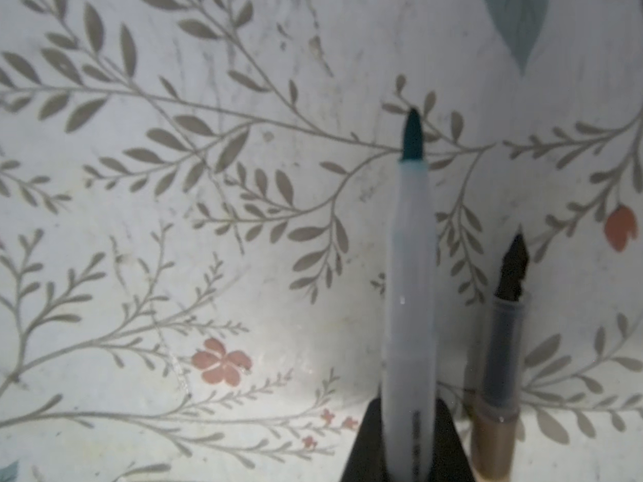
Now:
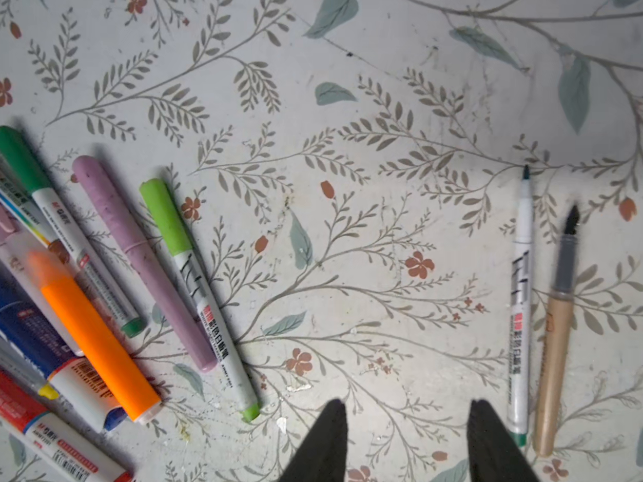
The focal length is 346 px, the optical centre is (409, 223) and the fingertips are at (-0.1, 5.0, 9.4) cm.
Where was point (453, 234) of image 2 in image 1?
[279, 300]
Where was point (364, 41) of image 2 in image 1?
out of view
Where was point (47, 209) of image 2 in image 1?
out of view
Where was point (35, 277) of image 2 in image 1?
out of view
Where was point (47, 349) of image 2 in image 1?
out of view
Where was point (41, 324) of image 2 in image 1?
out of view
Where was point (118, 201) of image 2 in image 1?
out of view
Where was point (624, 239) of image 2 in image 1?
[611, 284]
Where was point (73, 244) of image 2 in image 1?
out of view
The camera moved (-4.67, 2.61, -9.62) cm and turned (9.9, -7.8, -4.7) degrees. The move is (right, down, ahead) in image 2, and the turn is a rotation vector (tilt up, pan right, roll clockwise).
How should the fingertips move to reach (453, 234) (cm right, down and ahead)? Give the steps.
In image 1: (279, 300)
Lens distortion: small
With the camera's turn undone = (279, 300) rotated by (-9.9, 7.8, 4.7) degrees = (317, 352)
Shift in x = 317 - 453 = -136 px
Pixels from centre = 317 - 409 = -92 px
Depth = (focal length × move right - pixels from centre × move ahead) / shift = (346 × (-4.67) - (-92) × (-9.62)) / (-136) = (-1615.82 - 885.04) / (-136) = -2500.86 / (-136) = 18.4 cm
Right of the camera = (x - centre x) × depth / focal length = (453 - 409) × 18.4 / 346 = 2.3 cm
Down from the camera = (y - centre y) × depth / focal length = (234 - 223) × 18.4 / 346 = 0.6 cm
From the fingertips = (right, down, depth) - fingertips = (2.3, 0.6, 18.4) - (-0.1, 5.0, 9.4) = (2.4, -4.4, 9.0) cm
Is that point where the fingertips would close? no
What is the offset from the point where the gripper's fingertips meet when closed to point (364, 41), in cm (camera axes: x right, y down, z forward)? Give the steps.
In image 1: out of view, so can't triangulate
Estimated depth ≈ 18.2 cm
Right of the camera ≈ -2.4 cm
Down from the camera ≈ -9.0 cm
From the fingertips = (right, down, depth) - fingertips = (-2.4, -9.0, 18.2) - (-0.1, 5.0, 9.4) = (-2.3, -14.0, 8.8) cm
Is that point where the fingertips would close? no
